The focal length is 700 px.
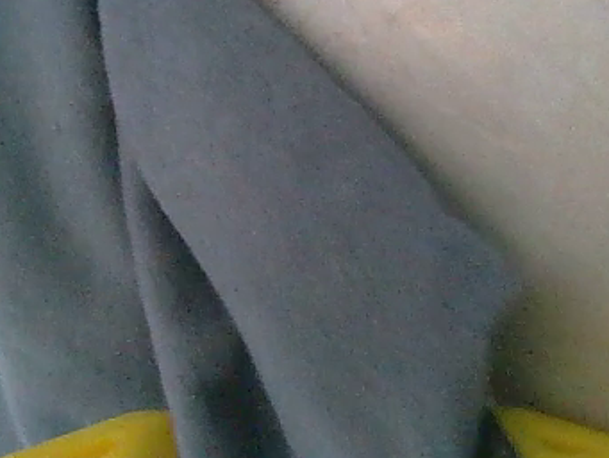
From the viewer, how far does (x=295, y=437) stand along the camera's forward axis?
0.316ft

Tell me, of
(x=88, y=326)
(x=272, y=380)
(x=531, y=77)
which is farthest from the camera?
(x=88, y=326)

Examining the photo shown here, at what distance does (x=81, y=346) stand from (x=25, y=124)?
1.47 inches

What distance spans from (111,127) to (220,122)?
0.03 metres

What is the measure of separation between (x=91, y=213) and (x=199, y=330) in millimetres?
27

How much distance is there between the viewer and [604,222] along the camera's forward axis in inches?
2.81

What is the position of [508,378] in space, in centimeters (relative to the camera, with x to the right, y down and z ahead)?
(2.8, 2.0, 9.7)

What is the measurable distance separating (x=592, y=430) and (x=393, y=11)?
0.186 ft

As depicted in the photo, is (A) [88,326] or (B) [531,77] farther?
(A) [88,326]

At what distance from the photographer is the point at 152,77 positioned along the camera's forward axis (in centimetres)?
9.1

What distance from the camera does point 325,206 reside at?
83mm

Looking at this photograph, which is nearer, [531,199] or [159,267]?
[531,199]

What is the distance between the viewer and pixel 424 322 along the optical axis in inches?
3.20

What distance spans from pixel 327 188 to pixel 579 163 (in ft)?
0.09

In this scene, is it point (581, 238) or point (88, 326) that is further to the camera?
point (88, 326)

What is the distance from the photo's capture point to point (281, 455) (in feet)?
0.35

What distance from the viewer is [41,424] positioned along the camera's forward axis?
0.405ft

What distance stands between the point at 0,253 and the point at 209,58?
2.08 inches

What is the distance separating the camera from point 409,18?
0.259 feet

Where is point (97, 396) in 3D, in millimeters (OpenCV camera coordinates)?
(-35, 28, 120)

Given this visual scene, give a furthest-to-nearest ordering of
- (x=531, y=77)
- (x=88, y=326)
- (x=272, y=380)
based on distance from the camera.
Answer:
1. (x=88, y=326)
2. (x=272, y=380)
3. (x=531, y=77)

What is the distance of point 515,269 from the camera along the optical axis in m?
0.09

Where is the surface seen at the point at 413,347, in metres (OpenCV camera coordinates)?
(0.013, 0.014, 0.082)
